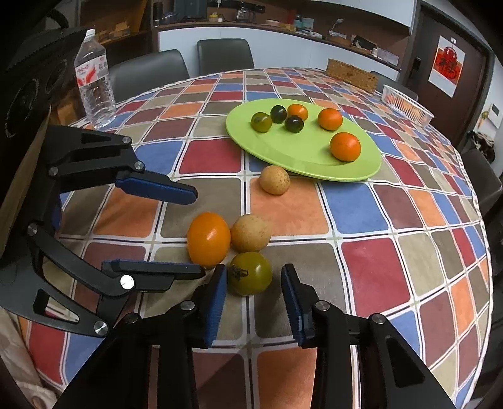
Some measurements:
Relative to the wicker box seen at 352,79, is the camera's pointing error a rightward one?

no

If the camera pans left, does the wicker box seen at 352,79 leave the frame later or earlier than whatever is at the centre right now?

earlier

